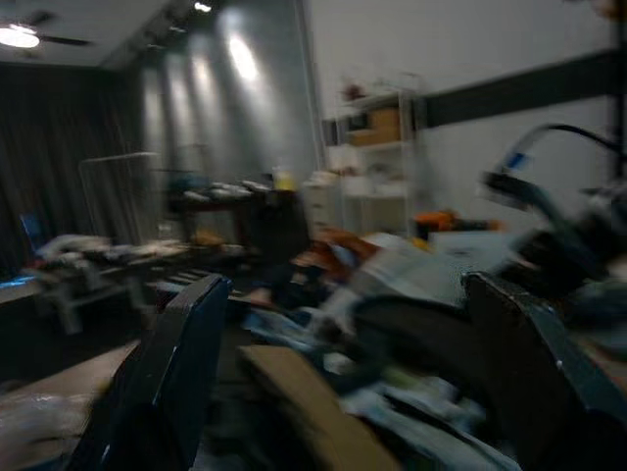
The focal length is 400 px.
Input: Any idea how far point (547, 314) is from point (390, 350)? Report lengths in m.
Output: approx 0.274 metres
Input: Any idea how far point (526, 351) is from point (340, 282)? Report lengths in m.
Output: approx 0.510 metres
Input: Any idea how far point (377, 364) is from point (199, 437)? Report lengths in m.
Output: approx 0.264 metres
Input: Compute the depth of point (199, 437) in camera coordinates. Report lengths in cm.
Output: Close to 7.8 centimetres.
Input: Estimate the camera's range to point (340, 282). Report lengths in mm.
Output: It's roughly 585 millimetres from the lens.
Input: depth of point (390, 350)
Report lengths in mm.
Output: 339 millimetres from the camera.
